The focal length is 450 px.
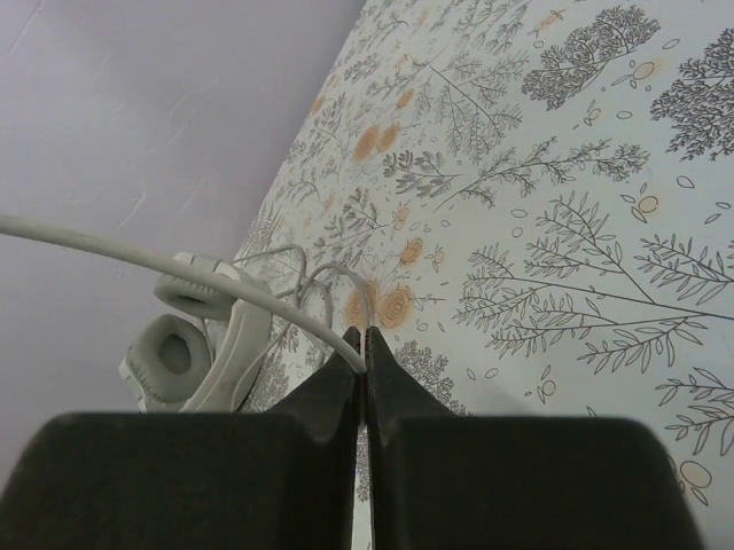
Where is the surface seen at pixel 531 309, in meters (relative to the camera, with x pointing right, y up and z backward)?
(0.074, -0.014, -0.203)

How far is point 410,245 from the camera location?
30.2 cm

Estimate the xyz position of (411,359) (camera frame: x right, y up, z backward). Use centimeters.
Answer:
(2.5, -4.5, -25.7)

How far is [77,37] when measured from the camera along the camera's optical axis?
0.542 m

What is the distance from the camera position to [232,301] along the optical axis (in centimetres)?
48.3

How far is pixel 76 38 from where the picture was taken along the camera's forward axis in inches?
21.34

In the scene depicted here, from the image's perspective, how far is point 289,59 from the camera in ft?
2.122

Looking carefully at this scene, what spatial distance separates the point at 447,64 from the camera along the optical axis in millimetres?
360

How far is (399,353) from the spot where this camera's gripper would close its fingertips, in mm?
121

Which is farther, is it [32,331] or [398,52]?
[32,331]

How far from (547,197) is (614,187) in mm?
33

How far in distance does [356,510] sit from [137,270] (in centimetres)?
66.4

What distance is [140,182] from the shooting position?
2.020 feet

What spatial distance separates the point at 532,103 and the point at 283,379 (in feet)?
0.897

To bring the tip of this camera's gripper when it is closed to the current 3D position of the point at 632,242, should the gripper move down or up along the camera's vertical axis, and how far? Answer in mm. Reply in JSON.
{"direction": "up", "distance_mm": 34}

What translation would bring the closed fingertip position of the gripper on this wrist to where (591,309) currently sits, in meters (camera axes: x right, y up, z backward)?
(0.091, 0.007, -0.031)

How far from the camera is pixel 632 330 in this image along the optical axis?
0.538ft

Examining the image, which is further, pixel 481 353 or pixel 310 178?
pixel 310 178

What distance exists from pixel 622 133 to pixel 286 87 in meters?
0.556

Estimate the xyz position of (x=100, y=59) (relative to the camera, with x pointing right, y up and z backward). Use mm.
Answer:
(-334, 277, -558)

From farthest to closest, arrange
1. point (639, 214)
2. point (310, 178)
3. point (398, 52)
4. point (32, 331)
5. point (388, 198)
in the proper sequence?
point (32, 331), point (310, 178), point (398, 52), point (388, 198), point (639, 214)

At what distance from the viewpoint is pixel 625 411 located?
0.509 ft

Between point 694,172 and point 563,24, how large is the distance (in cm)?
14.5

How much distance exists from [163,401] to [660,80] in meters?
0.493

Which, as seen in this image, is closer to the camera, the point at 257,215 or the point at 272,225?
the point at 272,225

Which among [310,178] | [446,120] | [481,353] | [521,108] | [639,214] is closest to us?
[639,214]

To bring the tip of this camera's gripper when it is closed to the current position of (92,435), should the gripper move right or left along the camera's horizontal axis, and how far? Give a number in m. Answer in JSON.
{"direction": "left", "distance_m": 0.019}
